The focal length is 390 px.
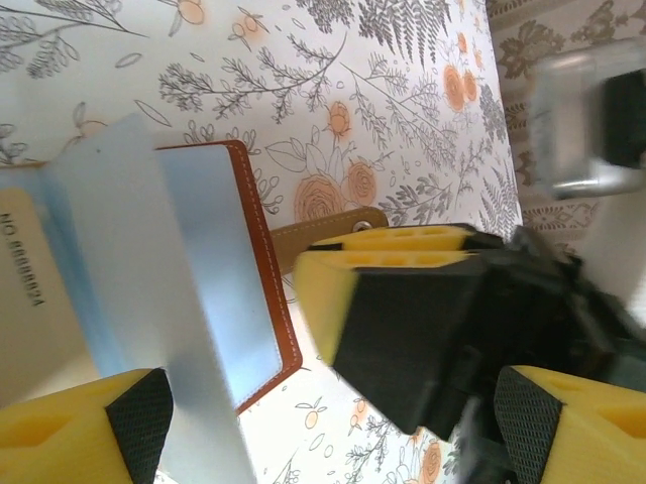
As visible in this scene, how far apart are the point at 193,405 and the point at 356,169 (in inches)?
6.43

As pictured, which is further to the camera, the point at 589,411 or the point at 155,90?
the point at 155,90

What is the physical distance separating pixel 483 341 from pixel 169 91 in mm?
138

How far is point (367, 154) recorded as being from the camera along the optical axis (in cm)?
23.9

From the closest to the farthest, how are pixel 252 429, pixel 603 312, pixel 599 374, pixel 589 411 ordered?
pixel 589 411 → pixel 599 374 → pixel 603 312 → pixel 252 429

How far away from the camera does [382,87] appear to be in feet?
0.84

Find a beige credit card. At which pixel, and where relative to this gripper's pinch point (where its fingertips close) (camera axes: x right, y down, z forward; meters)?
(25, 292), offset (-0.079, -0.021, 0.006)

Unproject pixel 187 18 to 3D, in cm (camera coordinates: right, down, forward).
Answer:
(-5.4, -8.8, 15.2)

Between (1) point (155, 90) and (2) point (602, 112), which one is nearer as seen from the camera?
(2) point (602, 112)

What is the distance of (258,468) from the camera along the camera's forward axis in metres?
0.17

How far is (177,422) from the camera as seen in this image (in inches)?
4.15

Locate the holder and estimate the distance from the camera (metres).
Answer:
[217, 272], 0.144 metres

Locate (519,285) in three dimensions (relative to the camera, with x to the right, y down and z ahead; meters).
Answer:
(0.054, 0.012, 0.109)

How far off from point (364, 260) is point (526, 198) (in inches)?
18.63

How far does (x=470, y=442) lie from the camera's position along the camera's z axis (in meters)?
0.11

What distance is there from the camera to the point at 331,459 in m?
0.20

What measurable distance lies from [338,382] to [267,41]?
173 mm

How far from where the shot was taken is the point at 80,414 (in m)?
0.07

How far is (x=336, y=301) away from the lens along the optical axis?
124 mm
